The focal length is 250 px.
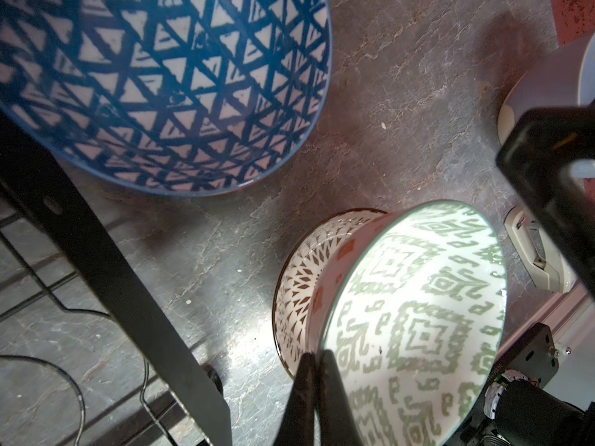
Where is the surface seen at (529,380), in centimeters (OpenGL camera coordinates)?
(26.8, -16.9, -27.2)

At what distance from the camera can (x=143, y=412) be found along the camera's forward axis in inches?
7.08

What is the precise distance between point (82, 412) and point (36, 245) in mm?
91

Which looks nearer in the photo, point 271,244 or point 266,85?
point 266,85

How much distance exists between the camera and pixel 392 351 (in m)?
0.157

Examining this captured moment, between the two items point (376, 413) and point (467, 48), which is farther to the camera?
point (467, 48)

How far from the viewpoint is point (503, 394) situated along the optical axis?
0.248m

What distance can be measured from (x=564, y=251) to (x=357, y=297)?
105 mm

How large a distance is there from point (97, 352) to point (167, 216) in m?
0.090

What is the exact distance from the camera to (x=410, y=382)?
15.0 centimetres

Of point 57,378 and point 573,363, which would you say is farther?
point 573,363

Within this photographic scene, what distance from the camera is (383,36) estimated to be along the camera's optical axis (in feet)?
0.694

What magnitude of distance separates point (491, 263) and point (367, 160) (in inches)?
4.70

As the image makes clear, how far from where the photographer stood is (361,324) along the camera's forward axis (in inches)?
6.05

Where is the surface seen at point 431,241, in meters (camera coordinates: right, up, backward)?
(0.075, -0.009, -0.136)

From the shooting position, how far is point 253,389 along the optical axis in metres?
0.200

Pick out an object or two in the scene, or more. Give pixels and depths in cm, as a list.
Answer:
- green-patterned bowl (419,317): 15.9 cm
- brown lattice bowl (298,286): 16.2 cm

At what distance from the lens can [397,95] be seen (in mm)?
219
